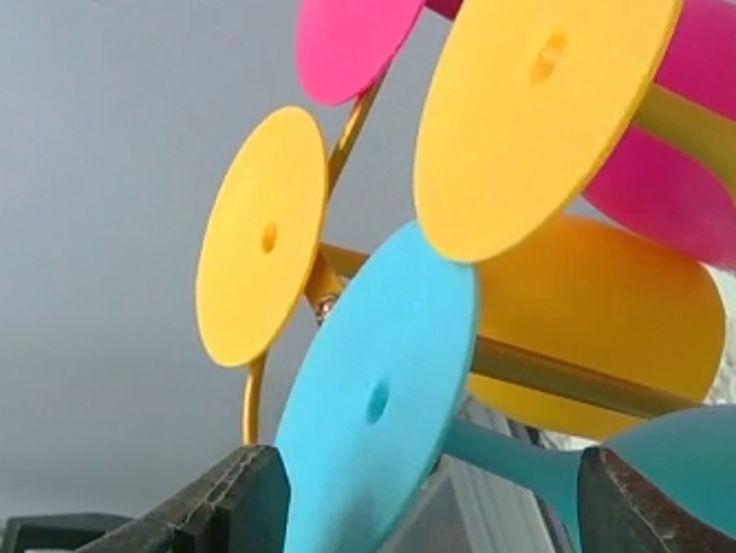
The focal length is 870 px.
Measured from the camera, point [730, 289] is 0.539 m away.
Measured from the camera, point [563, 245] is 0.286 m away.
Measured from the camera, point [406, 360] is 0.153 m away.
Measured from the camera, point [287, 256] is 0.234 m away.
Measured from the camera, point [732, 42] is 0.254 m away.
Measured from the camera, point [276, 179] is 0.248 m away.
